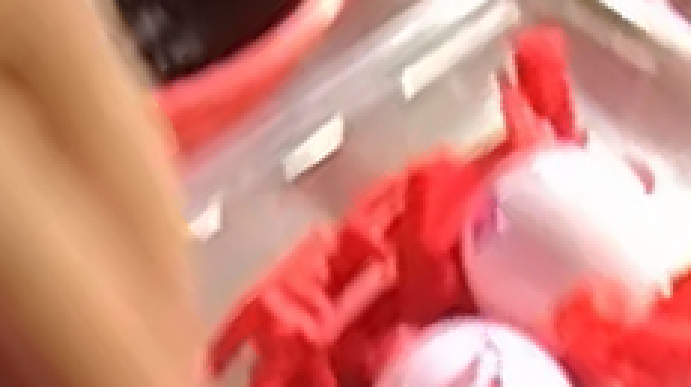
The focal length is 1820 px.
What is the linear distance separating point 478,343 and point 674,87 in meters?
0.082

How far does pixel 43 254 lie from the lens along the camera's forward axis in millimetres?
165

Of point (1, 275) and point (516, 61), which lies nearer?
point (1, 275)

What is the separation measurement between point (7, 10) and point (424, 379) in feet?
0.446

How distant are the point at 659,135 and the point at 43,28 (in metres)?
0.200

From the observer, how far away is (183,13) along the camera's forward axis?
1.252 ft

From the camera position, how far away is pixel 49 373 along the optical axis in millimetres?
170

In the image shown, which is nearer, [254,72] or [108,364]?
[108,364]

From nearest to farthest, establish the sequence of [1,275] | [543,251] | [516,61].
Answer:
1. [1,275]
2. [543,251]
3. [516,61]

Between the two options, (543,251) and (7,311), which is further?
(543,251)

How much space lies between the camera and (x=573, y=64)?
347 millimetres

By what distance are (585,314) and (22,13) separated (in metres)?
0.148

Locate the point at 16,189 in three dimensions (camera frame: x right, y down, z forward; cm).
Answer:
(-3.0, 0.0, 16.4)

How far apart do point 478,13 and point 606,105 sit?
0.109 feet

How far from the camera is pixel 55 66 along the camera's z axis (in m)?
0.177

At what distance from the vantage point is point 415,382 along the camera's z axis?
0.295 meters

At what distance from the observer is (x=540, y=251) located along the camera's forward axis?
299 mm

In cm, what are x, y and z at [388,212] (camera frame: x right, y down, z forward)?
(0.8, 0.3, 32.7)

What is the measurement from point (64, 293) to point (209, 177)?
0.456 feet

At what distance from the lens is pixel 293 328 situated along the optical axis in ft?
1.034

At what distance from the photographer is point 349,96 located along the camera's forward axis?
32.6cm

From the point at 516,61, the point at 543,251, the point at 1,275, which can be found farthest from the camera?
the point at 516,61

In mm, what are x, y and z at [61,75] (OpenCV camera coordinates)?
(-28, -11, 178)
